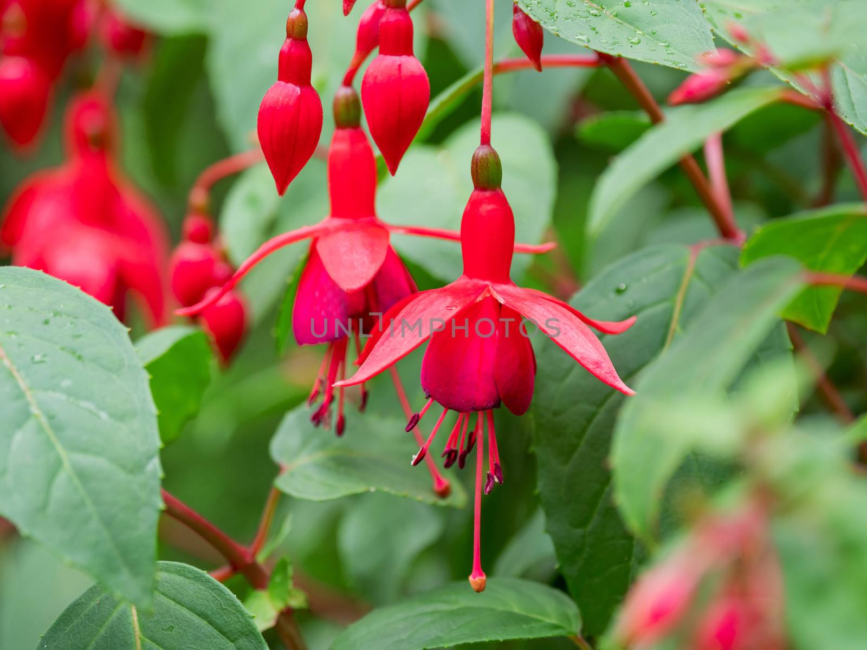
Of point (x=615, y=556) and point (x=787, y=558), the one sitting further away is point (x=615, y=556).
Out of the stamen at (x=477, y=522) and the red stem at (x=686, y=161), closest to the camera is the stamen.
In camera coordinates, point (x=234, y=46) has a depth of 30.0cm.
